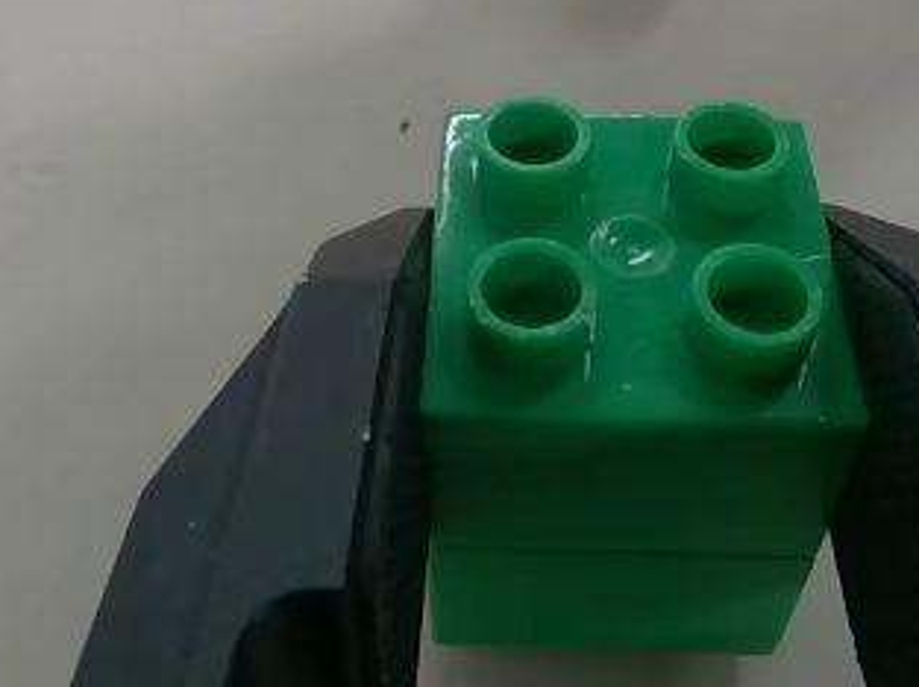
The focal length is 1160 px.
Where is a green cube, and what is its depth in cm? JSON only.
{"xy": [632, 362], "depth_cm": 8.1}
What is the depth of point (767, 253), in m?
0.081
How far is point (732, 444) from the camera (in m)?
0.080
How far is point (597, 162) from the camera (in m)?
0.094
